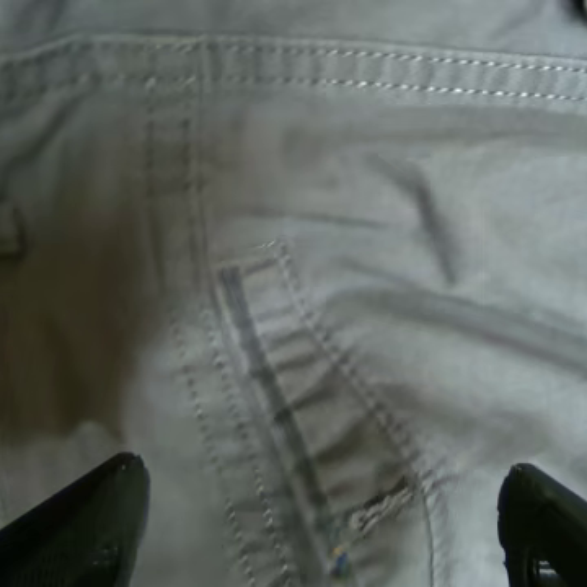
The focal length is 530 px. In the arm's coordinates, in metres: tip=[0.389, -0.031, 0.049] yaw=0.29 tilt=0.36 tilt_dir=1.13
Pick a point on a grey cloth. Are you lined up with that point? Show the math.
Grey cloth: pixel (346, 251)
Spot straight below the gripper: (281, 387)
Offset right in the picture ≈ 0.018 m
Offset up in the picture ≈ 0.035 m
Picture right, in the arm's axes = (cos(yaw), sin(yaw)) = (cos(0.29), sin(0.29)) = (0.958, 0.286)
Picture up, in the arm's axes = (-sin(yaw), cos(yaw)) = (-0.286, 0.958)
Move = offset right × picture right + offset up × picture up = 0.018 × (0.958, 0.286) + 0.035 × (-0.286, 0.958) = (0.007, 0.039) m
Goal = tip + move = (0.389, -0.031) + (0.007, 0.039) = (0.396, 0.008) m
Length of the move = √(0.007² + 0.039²) = 0.040 m
Lined up (within 0.02 m)? 0.040 ≥ 0.02, so no
